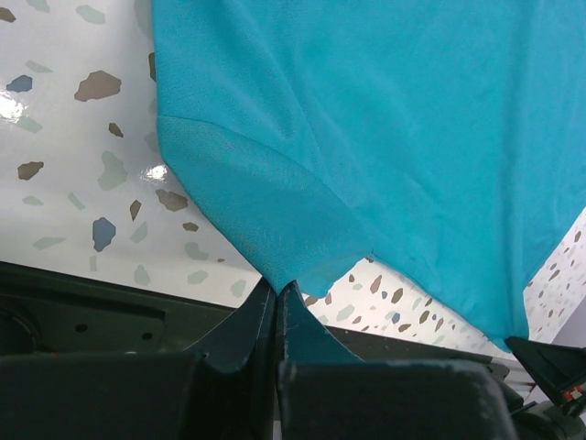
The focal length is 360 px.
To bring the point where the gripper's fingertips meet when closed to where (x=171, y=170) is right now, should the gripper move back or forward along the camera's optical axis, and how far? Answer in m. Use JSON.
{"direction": "forward", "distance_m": 0.055}

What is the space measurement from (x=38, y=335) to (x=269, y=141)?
0.175 metres

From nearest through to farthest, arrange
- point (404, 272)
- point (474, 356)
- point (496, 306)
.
point (404, 272) < point (496, 306) < point (474, 356)

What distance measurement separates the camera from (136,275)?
0.228 m

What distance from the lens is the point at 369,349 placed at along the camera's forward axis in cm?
39.0

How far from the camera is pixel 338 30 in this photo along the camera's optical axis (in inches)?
8.80

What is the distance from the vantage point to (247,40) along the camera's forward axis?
0.632 ft

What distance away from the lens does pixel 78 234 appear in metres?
0.201

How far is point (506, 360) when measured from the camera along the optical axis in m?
0.607

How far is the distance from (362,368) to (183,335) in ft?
0.843

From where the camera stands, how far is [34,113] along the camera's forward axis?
0.555 ft

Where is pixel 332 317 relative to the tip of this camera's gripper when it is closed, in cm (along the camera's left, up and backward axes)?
(-4.0, -6.5, -19.1)

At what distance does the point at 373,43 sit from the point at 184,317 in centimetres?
23.2

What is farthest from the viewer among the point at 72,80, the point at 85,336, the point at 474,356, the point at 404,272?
the point at 474,356

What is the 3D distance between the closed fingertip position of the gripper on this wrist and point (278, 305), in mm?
41

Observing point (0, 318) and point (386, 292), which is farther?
point (386, 292)

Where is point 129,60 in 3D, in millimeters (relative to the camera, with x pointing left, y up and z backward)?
(86, 82, -178)

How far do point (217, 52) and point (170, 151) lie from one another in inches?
2.33

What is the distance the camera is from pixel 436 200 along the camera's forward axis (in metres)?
0.336

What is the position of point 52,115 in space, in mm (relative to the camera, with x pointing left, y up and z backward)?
(121, 53, -173)

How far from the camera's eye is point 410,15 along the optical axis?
0.243 metres

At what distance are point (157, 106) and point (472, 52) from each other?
24.8 cm

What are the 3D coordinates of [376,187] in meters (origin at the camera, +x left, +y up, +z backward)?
(-0.064, 0.029, -0.295)

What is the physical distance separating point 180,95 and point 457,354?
0.497m

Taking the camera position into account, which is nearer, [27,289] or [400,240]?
[27,289]

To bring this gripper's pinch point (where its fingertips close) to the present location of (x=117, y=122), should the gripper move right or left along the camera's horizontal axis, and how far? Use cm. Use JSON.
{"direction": "left", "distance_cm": 8.8}

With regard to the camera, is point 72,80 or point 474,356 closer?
point 72,80
